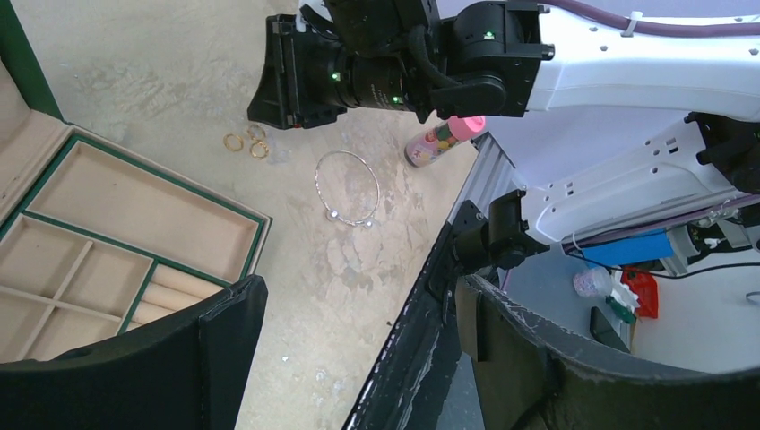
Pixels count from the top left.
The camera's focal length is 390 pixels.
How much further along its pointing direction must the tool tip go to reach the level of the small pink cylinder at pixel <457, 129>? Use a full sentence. Ignoring sideways offset, the small pink cylinder at pixel <457, 129> is ahead of the fingertips along the gripper's axis by 36.9 centimeters.
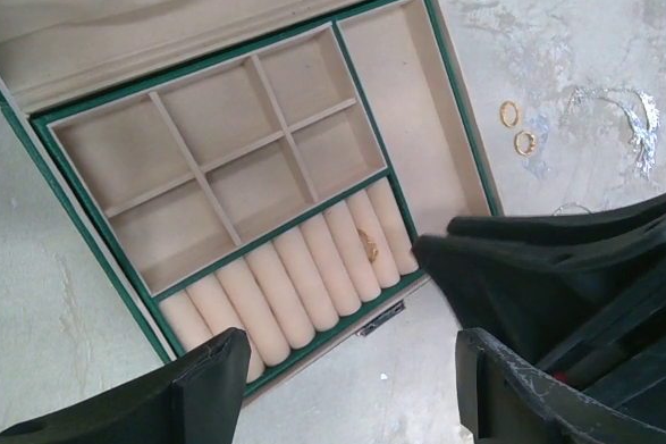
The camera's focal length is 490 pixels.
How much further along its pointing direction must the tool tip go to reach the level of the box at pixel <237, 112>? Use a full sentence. Ignoring sideways offset, the box at pixel <237, 112> is ahead of the fingertips along the gripper's axis by 14.0 centimeters.
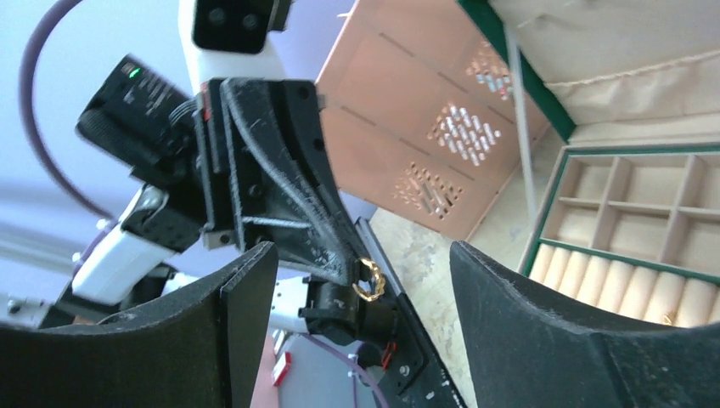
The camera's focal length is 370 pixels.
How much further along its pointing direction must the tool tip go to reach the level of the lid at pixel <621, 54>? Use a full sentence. Ignoring sideways offset, the lid at pixel <621, 54> is ahead of the fingertips along the gripper's axis by 16.5 centimeters.
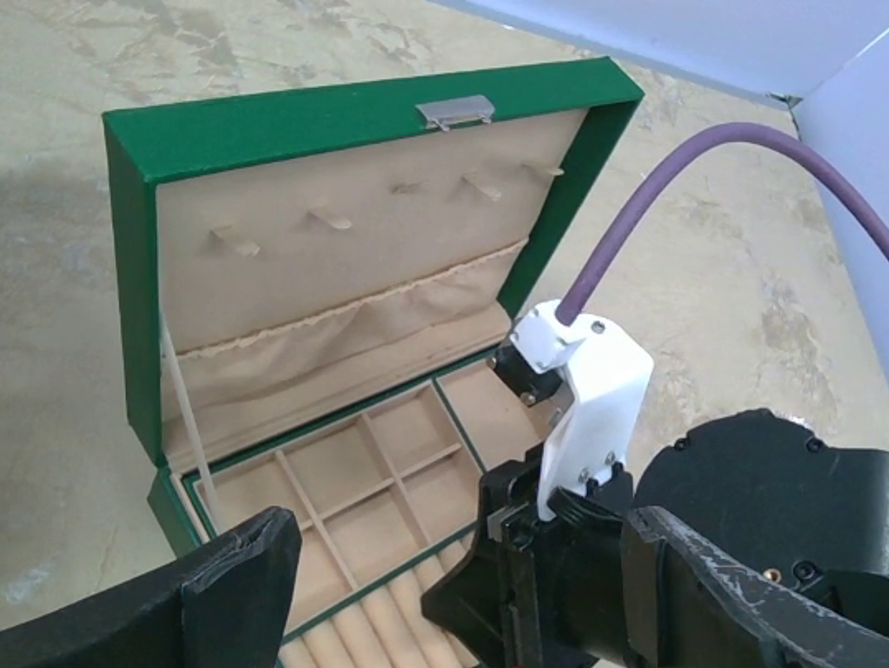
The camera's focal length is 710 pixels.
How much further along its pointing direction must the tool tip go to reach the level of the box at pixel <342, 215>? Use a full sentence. Ignoring sideways offset, the box at pixel <342, 215> is ahead of the fingertips along the gripper's axis by 17.1 centimeters.
